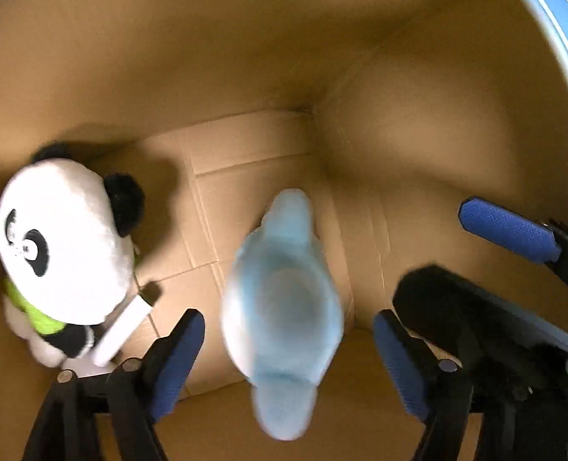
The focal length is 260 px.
Given 30 centimetres, is the point at (365, 32) nearer the camera than that? Write 1 for yes and 0 for no.
Answer:
1
Give the depth of the cardboard box seen at (251, 57) relative to the camera. Measure in cm.
Answer:
Around 15.6 centimetres.
What depth does the camera see the point at (443, 91) at? Measure in cm.
Answer:
Depth: 14.2 centimetres.
For this image, determine the depth of the point at (256, 121). Measure in cm.
Answer:
Approximately 27.3 centimetres.
closer to camera: the point at (423, 73) or the point at (151, 372)?
Answer:
That's the point at (151, 372).
Order the point at (383, 33) and the point at (349, 51) by distance to the camera: which is closest?
Answer:
The point at (383, 33) is nearer.
